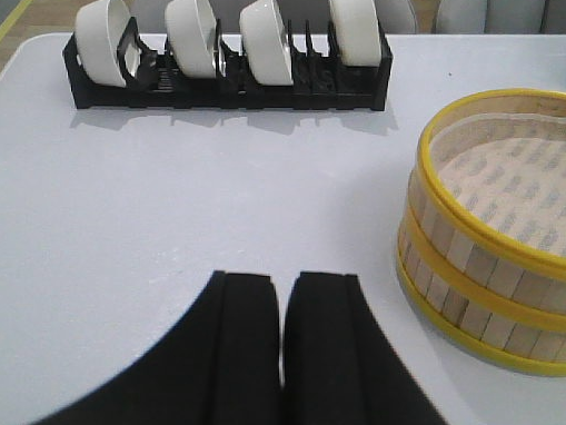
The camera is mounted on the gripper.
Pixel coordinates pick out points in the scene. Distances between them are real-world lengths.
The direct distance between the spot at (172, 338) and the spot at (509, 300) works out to 35.9 centimetres.
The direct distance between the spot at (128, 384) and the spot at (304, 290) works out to 4.2 centimetres.
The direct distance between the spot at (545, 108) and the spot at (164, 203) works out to 38.3 centimetres.
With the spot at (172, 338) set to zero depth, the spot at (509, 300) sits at 30.8 centimetres.
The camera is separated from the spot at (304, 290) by 10.7 centimetres.
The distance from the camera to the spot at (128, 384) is 7.4 centimetres.
